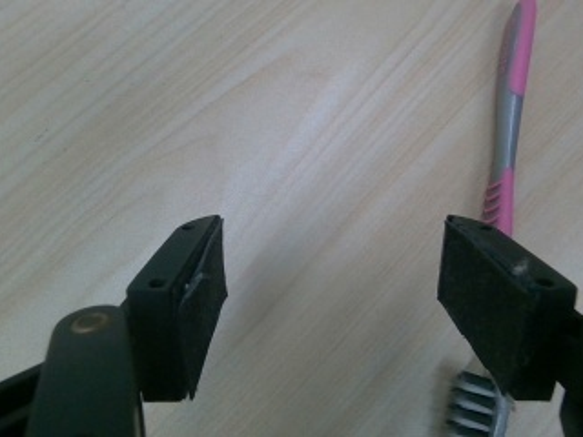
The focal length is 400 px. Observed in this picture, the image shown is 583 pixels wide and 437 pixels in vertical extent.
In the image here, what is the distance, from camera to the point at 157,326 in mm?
68

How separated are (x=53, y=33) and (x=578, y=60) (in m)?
0.225

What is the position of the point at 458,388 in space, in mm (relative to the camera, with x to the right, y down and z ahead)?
(61, 62, 143)

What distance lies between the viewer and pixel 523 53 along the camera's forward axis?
16.2cm

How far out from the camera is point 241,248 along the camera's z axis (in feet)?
0.501

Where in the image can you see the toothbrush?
(505, 137)

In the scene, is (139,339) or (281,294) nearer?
(139,339)

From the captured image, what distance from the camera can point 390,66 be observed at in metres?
0.167

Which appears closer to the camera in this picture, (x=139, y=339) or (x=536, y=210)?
(x=139, y=339)

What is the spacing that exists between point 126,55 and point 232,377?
0.136 meters

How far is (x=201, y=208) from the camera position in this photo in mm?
155

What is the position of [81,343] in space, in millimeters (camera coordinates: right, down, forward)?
(-32, 19, 61)

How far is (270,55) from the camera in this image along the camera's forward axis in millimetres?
166

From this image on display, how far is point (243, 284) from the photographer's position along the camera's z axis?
0.494ft

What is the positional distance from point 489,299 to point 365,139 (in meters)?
0.094

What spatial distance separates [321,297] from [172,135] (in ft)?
0.286

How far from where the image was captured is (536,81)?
0.552ft

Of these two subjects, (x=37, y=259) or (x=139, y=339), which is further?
(x=37, y=259)
